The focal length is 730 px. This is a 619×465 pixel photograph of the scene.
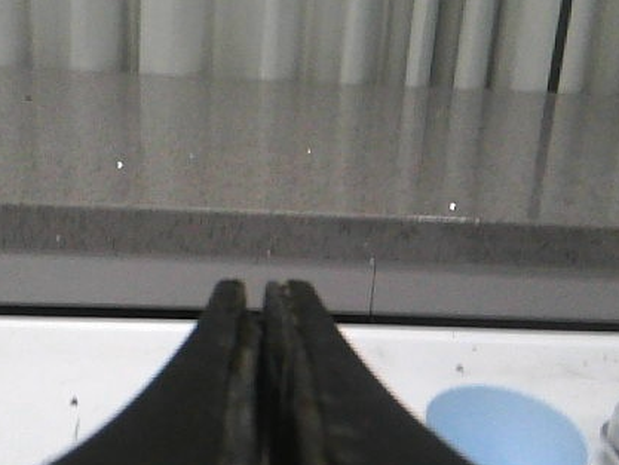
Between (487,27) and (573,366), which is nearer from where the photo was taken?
(573,366)

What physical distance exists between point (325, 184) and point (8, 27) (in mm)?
697

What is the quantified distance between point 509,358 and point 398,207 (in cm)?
14.4

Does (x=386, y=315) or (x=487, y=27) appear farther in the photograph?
(x=487, y=27)

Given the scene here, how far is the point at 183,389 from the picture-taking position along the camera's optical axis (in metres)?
0.09

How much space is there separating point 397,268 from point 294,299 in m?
0.49

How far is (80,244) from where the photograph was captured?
57.5cm

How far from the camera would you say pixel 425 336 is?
1.991 ft

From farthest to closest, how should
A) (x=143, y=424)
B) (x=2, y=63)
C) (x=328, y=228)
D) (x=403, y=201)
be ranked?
(x=2, y=63) > (x=403, y=201) > (x=328, y=228) > (x=143, y=424)

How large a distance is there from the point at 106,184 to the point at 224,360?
1.783ft

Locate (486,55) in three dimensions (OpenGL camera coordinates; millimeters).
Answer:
(289, 289, -1190)

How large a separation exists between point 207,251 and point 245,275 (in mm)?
38

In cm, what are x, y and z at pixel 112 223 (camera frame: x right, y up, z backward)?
(-15.6, 0.7, -56.8)

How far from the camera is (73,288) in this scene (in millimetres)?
592

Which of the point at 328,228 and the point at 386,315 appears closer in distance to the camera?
the point at 328,228

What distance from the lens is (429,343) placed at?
0.60 meters

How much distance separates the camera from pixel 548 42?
1176mm

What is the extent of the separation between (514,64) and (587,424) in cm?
80.9

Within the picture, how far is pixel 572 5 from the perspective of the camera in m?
1.17

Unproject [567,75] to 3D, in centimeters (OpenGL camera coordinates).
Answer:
(42.2, 25.9, -120.5)

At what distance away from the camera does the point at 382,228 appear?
585 mm

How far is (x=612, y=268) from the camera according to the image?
61.4 centimetres

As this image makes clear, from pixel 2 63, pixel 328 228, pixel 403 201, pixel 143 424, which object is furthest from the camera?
pixel 2 63
